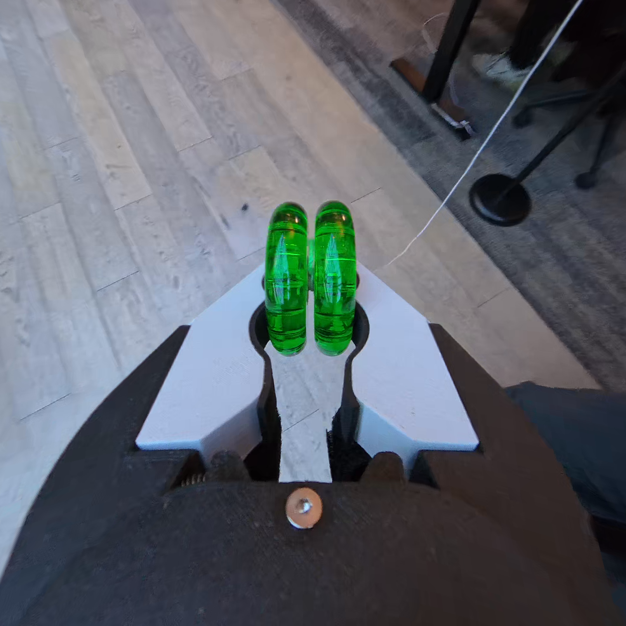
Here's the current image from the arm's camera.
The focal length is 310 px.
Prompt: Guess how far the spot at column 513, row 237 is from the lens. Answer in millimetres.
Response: roughly 1205mm

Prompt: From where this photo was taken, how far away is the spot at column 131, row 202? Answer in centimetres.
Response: roughly 123.0cm

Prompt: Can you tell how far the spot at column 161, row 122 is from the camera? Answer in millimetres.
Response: roughly 1346mm

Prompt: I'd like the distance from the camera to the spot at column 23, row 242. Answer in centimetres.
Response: roughly 117.7cm

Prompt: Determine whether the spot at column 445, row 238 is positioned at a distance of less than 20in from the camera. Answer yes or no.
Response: no

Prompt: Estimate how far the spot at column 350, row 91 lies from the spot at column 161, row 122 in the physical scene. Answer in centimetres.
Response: roughly 88.5cm

